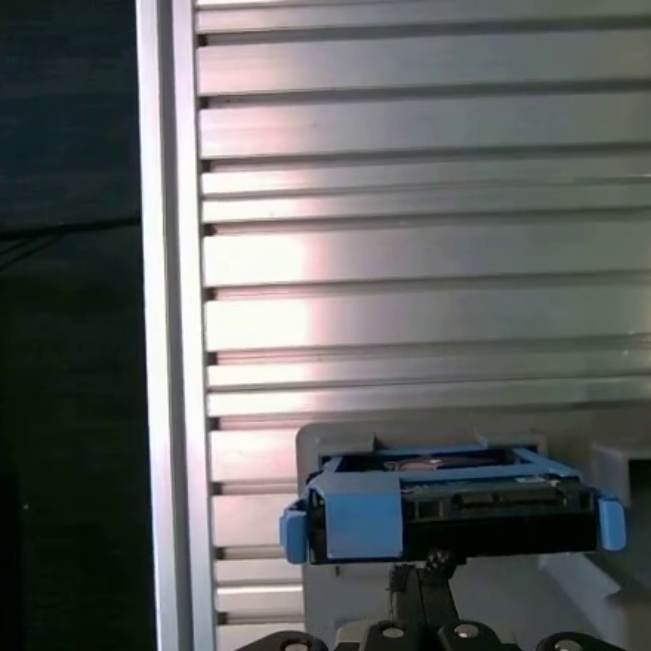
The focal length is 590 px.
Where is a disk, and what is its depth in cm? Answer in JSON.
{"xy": [449, 503], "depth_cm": 20.3}
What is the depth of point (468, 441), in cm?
35.0
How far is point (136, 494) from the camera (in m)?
1.17
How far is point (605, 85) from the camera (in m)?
0.36
